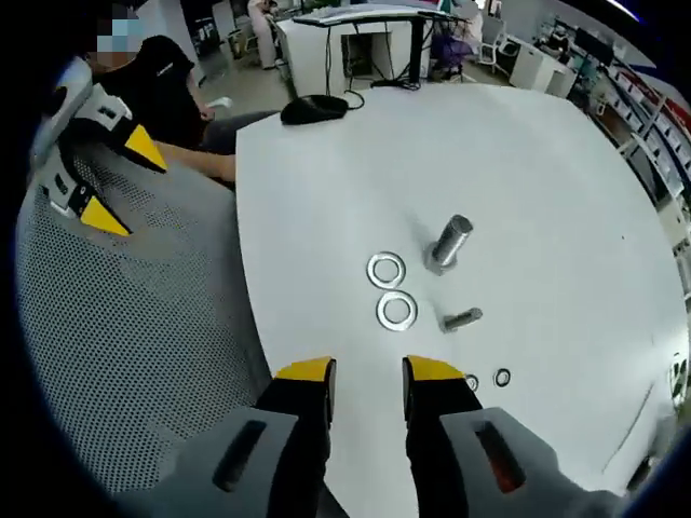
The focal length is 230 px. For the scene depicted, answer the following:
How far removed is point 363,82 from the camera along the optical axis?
1.717 meters

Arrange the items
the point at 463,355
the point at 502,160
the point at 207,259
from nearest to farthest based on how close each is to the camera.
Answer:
1. the point at 463,355
2. the point at 207,259
3. the point at 502,160

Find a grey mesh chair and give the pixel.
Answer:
[141, 325]

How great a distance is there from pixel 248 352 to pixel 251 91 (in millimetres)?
2947

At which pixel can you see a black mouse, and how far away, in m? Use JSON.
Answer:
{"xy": [313, 109], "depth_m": 0.298}

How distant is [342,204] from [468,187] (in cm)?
15.3

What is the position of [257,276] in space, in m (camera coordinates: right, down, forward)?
(-0.100, 0.018, 0.211)

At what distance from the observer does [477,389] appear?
157 mm

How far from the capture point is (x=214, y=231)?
0.736 feet

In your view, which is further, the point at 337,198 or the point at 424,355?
the point at 337,198

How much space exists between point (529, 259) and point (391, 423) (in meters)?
0.219

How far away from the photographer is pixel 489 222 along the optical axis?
8.78 inches

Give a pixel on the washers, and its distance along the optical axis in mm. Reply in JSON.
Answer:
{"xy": [387, 268], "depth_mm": 208}

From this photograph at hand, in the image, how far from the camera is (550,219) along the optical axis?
0.222 m

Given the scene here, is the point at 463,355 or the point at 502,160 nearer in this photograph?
the point at 463,355

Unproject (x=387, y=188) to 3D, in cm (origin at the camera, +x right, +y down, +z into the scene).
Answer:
(3.3, -8.0, 24.7)

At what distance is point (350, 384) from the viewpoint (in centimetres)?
16.8

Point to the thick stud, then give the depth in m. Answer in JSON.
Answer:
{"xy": [448, 242], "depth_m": 0.167}

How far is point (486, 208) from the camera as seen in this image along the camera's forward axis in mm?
231

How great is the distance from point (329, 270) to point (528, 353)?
215mm

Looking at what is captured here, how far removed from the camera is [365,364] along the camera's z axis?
0.174 meters
